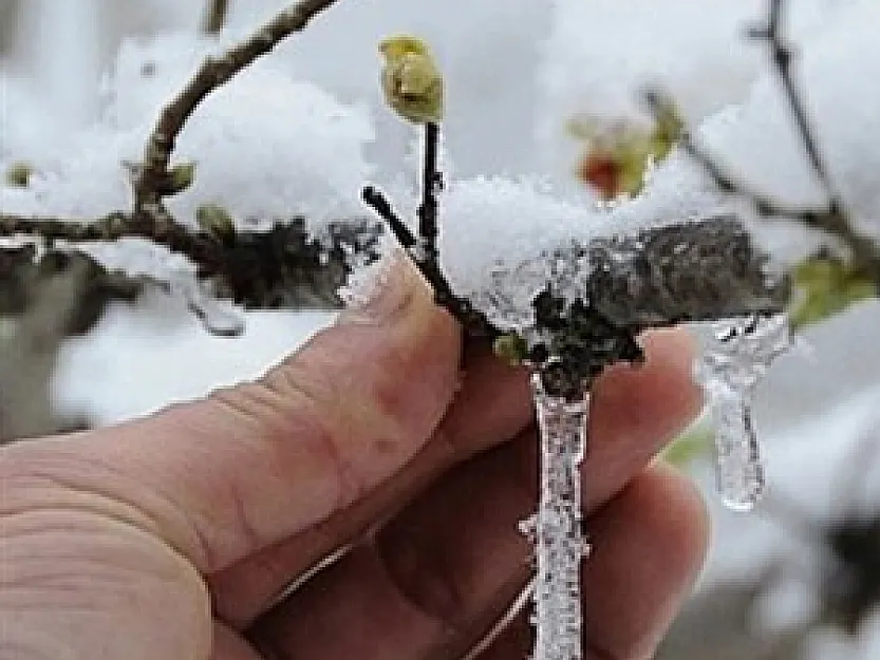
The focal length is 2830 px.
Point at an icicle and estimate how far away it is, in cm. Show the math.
Location: (735, 396)
Edge pixels: (733, 509), (745, 319)
Span in pixels = sqrt((745 - 733)^2 + (509 - 319)^2) = 190 px
Physical span ≈ 3.3 cm
Distance = focal length * physical span / span in pixels = 2830 * 3.3 / 190 = 49.2 cm
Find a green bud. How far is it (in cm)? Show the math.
Location: (825, 289)
Edge pixels: (787, 316), (865, 276)
Span in pixels = sqrt((865 - 787)^2 + (316 - 276)^2) = 88 px
Physical span ≈ 1.3 cm
Distance = focal length * physical span / span in pixels = 2830 * 1.3 / 88 = 41.8 cm
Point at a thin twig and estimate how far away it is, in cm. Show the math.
Location: (430, 237)
Edge pixels: (424, 125), (470, 336)
Span in pixels = sqrt((470 - 424)^2 + (336 - 125)^2) = 216 px
Physical span ≈ 3.6 cm
Distance = focal length * physical span / span in pixels = 2830 * 3.6 / 216 = 47.2 cm
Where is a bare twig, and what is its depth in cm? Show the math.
Location: (764, 202)
Edge pixels: (643, 98), (874, 261)
Span in pixels = sqrt((874 - 643)^2 + (261 - 98)^2) = 283 px
Physical span ≈ 4.2 cm
Distance = focal length * physical span / span in pixels = 2830 * 4.2 / 283 = 42.0 cm
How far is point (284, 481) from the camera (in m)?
0.558
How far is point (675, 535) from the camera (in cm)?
63.4
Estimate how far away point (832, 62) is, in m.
0.443
